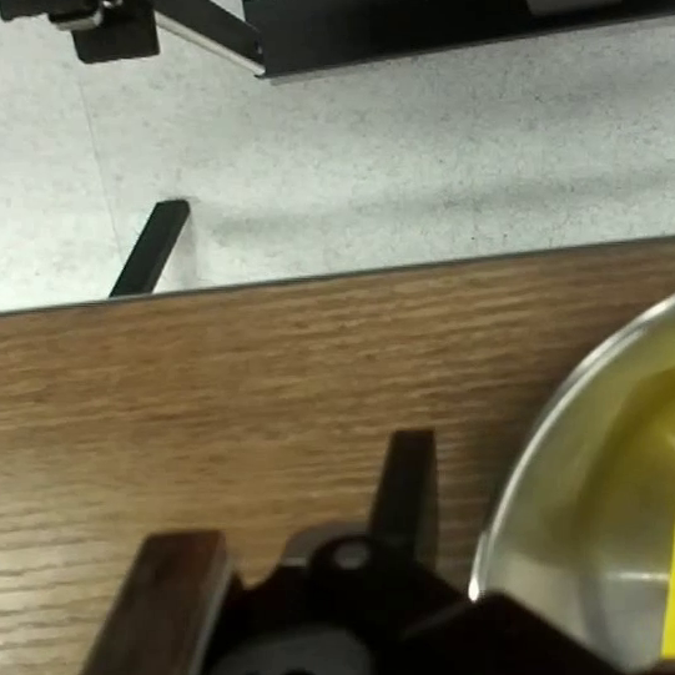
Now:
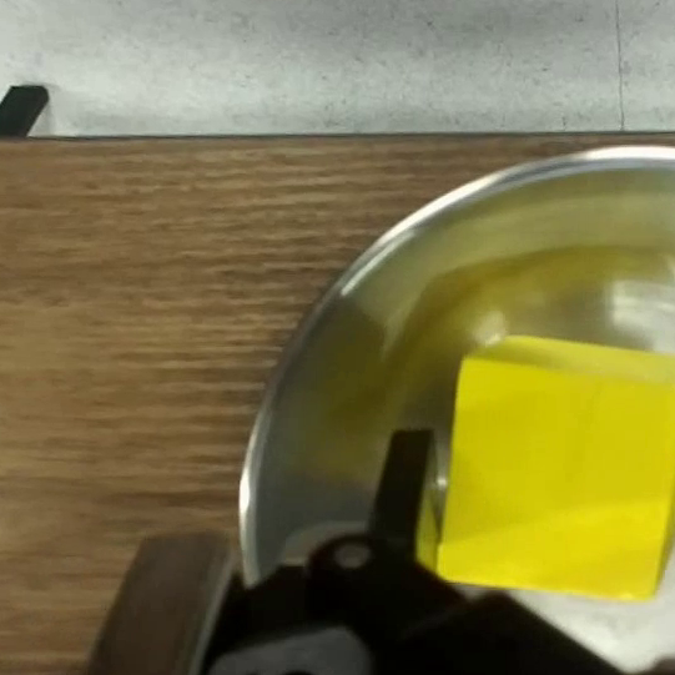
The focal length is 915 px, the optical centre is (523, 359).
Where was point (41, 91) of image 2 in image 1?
[183, 205]
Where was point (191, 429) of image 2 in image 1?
hidden
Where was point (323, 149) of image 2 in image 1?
[515, 269]
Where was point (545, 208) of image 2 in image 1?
out of view
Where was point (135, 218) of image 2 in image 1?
[343, 352]
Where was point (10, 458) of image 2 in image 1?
hidden
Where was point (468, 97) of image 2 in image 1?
[581, 164]
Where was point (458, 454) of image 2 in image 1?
out of view
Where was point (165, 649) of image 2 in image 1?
on the gripper
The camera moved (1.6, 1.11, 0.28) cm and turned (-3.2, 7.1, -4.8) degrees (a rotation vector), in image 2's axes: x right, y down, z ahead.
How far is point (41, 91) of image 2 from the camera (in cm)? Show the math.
Same point in image 1: (183, 205)
Lens distortion: small
Corrected for the turn = (183, 205) rotated by (3.2, -7.1, 4.8) degrees = (60, 107)
Shift in x = 60 - 41 = 19 px
Pixels from centre = 60 - 523 = -463 px
Depth = (focal length × move right - pixels from centre × move ahead) / shift = (915 × 1.6 - (-463) × 0.28) / 19 = (1464 - (-129.64)) / 19 = 1593.64 / 19 = 83.9 cm
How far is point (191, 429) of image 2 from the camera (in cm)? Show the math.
Same point in image 1: hidden, so can't triangulate
Estimated depth ≈ 18.3 cm
